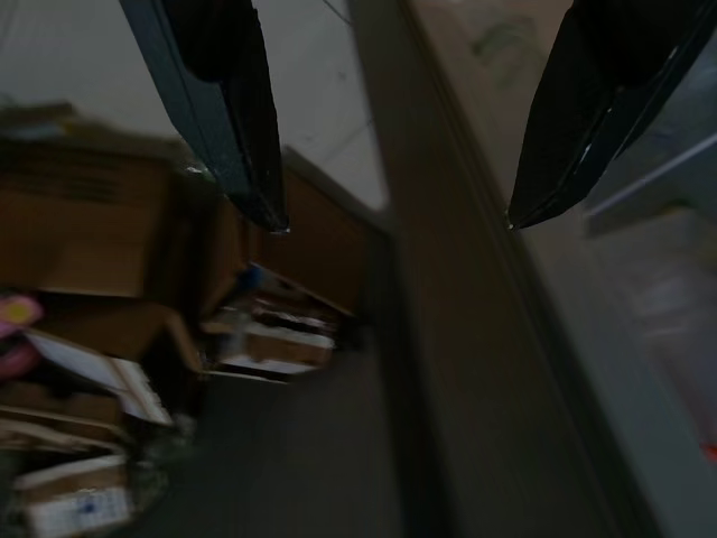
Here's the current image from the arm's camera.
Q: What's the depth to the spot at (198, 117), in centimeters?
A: Roughly 7.0 centimeters from the viewpoint.
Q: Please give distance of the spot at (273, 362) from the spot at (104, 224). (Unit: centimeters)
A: It comes to 39.5 centimeters.
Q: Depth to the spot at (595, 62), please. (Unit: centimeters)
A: Around 7.0 centimeters.
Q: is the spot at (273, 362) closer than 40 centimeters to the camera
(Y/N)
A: N
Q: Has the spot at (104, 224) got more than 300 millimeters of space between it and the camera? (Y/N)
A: Y
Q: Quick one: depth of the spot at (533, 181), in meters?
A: Approximately 0.097 meters.
